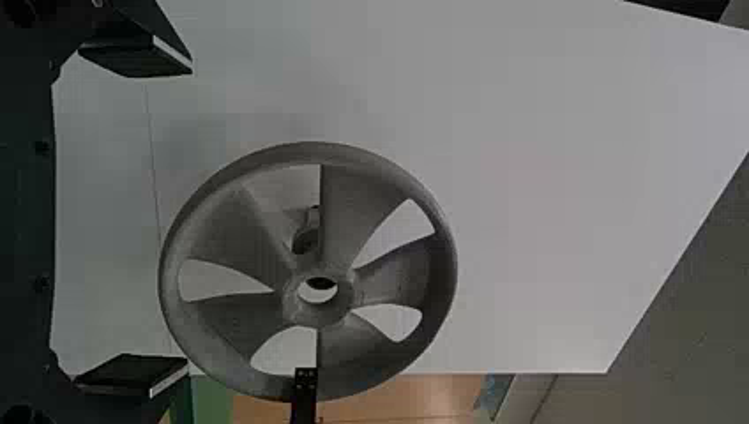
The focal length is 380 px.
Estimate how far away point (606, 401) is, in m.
1.816
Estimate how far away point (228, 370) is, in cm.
39.2
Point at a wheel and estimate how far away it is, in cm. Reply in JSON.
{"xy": [225, 234], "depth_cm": 35.1}
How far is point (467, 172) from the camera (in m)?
0.483
